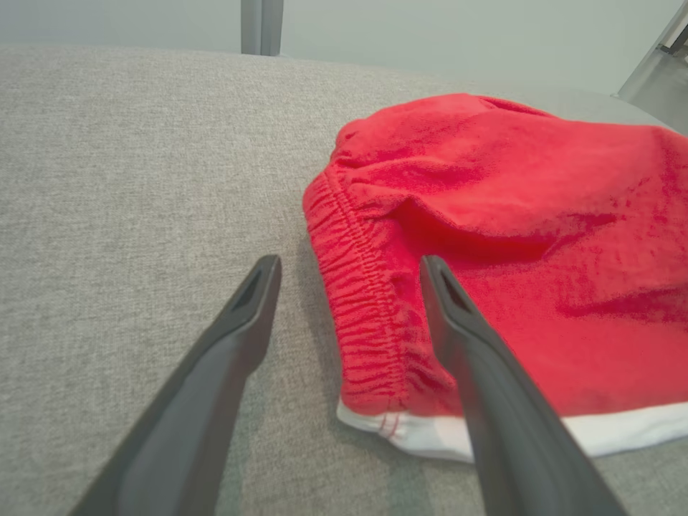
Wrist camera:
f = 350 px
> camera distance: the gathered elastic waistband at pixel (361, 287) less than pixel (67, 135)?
Yes.
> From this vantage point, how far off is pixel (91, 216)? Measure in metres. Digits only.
0.144
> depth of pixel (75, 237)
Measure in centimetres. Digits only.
13.7
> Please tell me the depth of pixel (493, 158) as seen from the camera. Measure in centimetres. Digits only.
14.4
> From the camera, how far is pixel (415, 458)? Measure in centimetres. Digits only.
11.7
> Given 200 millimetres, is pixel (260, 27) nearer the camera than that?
No.
